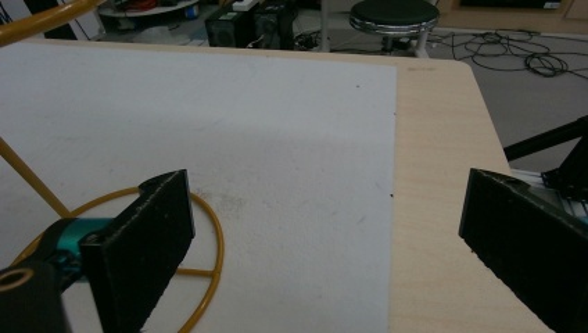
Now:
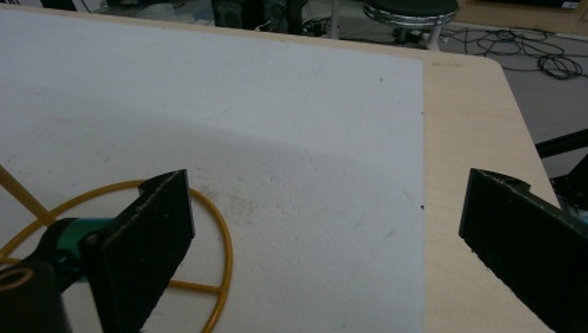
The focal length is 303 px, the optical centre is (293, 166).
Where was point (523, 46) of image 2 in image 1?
[509, 47]
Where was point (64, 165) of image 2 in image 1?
[74, 177]
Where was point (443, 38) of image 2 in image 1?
[431, 43]
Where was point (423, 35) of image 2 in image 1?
[411, 42]
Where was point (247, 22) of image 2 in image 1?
[240, 40]
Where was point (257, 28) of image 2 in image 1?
[249, 45]
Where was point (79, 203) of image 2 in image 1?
[88, 209]
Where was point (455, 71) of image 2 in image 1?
[428, 74]
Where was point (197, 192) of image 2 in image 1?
[192, 193]
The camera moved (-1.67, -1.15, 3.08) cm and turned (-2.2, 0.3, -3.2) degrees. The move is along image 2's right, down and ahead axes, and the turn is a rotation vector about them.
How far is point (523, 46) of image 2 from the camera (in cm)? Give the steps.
In image 1: (509, 47)
Lens distortion: small
Without the rotation = (509, 47) rotated by (2.2, -0.3, 3.2) degrees = (517, 46)
Shift in x = 517 − 523 = -6 px, too small to triangulate
Depth by eye ≈ 191.9 cm
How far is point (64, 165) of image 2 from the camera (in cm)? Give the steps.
In image 1: (74, 177)
Lens distortion: small
Without the rotation = (74, 177) rotated by (2.2, -0.3, 3.2) degrees = (72, 153)
Shift in y = 153 − 165 = -12 px
Pixels from centre = 153 − 166 = -13 px
Depth = (focal length × move down − pixels from centre × move ahead) ÷ shift = (303 × (-1.15) − (-13) × 3.08) ÷ (-12) = (-348.45 − (-40.04)) ÷ (-12) = -308.41 ÷ (-12) = 25.7 cm
